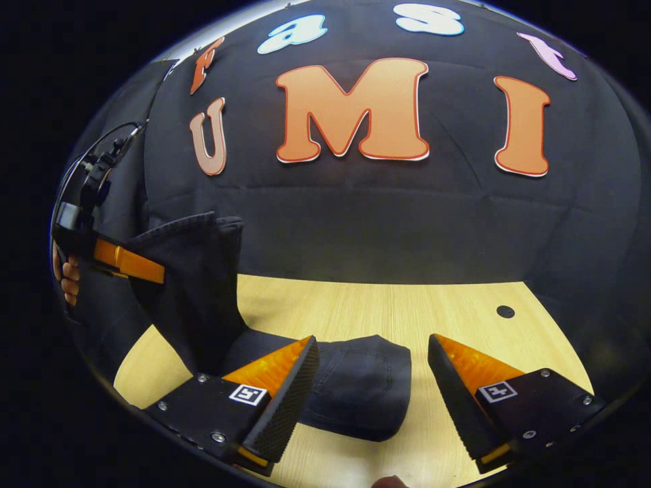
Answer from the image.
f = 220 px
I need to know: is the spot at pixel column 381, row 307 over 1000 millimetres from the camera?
no
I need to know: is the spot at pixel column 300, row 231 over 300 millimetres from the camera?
yes
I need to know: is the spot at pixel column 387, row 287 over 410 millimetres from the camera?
yes
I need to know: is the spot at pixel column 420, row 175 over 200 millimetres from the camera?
yes
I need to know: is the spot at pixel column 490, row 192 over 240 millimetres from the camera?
yes
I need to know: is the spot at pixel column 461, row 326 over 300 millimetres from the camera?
yes
